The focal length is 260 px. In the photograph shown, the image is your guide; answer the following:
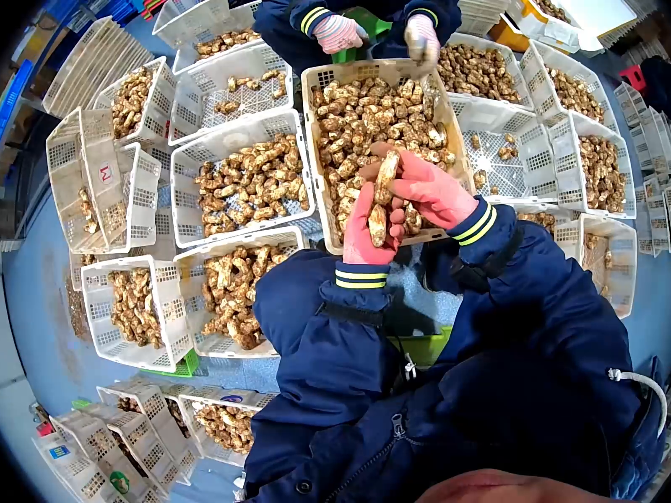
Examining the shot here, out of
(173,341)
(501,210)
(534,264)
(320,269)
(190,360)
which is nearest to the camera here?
(534,264)

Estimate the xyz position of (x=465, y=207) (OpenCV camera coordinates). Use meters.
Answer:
(0.164, -0.056, 0.295)

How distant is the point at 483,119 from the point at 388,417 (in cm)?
96.5

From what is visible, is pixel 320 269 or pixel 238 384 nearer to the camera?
pixel 320 269

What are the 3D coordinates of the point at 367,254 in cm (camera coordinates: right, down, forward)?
(4.2, 0.4, 33.6)

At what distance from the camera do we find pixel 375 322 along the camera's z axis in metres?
0.34

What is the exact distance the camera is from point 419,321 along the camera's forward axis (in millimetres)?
1078

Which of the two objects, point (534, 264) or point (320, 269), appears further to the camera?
point (320, 269)

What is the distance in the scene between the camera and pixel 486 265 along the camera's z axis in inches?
12.60

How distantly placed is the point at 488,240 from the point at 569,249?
2.000 ft

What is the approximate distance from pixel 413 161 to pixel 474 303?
0.31 meters

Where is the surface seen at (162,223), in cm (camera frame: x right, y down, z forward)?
(-67.9, -10.9, 84.0)

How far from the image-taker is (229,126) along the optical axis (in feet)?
2.34

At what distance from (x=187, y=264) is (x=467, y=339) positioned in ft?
2.71

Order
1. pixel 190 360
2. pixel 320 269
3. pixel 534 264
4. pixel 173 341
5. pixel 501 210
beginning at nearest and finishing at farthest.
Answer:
pixel 534 264
pixel 501 210
pixel 320 269
pixel 173 341
pixel 190 360

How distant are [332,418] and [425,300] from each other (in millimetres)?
654

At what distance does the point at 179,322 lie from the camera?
0.68 metres

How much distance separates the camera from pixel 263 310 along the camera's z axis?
380 mm

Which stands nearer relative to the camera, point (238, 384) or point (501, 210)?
point (501, 210)

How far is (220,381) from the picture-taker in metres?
0.86

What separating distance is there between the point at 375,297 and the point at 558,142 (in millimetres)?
844

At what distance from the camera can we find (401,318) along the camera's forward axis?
3.546ft

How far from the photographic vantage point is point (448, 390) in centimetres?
22.0
